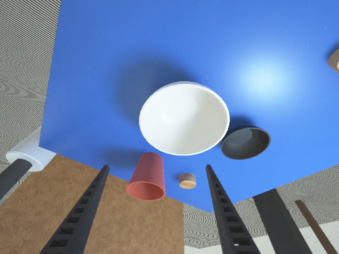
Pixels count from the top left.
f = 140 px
<question>How far do the fingertips need to slide left or right to match up with the cylinder at (187, 180)?
[1] right: 6.3 cm
[2] left: 6.3 cm</question>
<answer>[1] right: 6.3 cm</answer>
<question>How far must I push the gripper forward so the fingertips line up with the cylinder at (187, 180)?
[1] 44.5 cm
[2] 83.5 cm
[3] 12.6 cm
[4] 23.7 cm</question>
<answer>[3] 12.6 cm</answer>
<question>After a 12 cm push forward along its pointing axis, is the end effector still shy of the cup at (149, 173)?
[1] No
[2] Yes</question>
<answer>[1] No</answer>
<question>By how much, and which way, is the cup at (149, 173) off to the side of the gripper?
[1] left: 3.2 cm
[2] right: 3.2 cm</question>
<answer>[1] left: 3.2 cm</answer>
